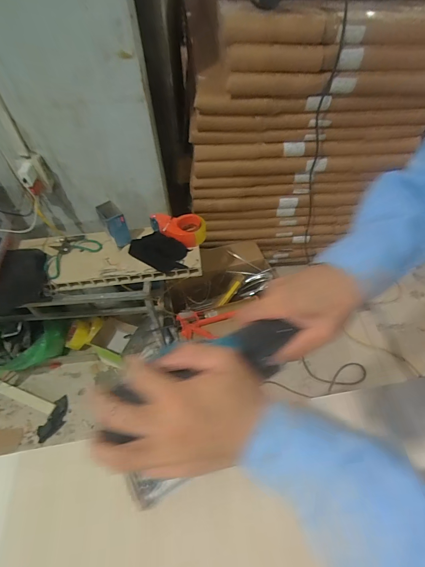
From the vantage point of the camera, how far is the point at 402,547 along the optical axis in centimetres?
19.5

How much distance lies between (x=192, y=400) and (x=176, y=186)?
45.26 inches

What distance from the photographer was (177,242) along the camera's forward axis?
99.3 cm

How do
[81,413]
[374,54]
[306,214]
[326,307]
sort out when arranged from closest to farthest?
[326,307] < [374,54] < [81,413] < [306,214]

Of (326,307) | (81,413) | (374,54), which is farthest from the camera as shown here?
(81,413)

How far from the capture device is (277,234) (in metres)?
1.38

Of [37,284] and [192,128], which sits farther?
[192,128]

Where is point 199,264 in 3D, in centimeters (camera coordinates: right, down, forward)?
(-4.1, -5.6, 96.5)

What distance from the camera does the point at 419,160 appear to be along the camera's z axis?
345mm

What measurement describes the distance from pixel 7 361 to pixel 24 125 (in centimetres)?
79.5

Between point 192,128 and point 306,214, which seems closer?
point 192,128

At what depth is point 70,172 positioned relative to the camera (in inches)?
38.93

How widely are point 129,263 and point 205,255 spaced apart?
49.4cm

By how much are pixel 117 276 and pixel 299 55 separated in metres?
0.79

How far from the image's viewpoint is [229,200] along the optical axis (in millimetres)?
1232

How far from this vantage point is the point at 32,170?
913mm

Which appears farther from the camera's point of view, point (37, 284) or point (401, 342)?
point (401, 342)

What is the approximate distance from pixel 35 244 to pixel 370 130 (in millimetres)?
1176

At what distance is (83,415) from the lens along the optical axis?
1.16m

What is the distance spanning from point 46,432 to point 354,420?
1124 millimetres

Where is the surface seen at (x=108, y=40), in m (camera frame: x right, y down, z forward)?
(-0.247, -0.577, 0.760)

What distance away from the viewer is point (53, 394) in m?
1.19

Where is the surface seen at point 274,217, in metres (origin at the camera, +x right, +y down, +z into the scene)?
(0.261, -0.277, 1.312)
